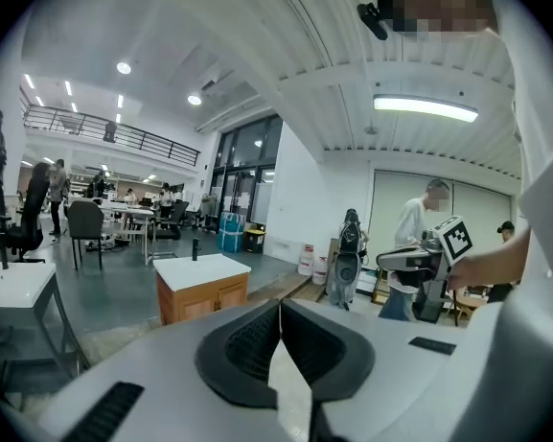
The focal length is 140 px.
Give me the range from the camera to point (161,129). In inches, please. 176.2
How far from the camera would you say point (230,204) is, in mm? 5077
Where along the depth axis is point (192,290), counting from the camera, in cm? 69.4
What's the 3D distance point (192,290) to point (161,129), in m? 6.984
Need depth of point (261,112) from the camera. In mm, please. 4566
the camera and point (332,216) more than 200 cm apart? yes
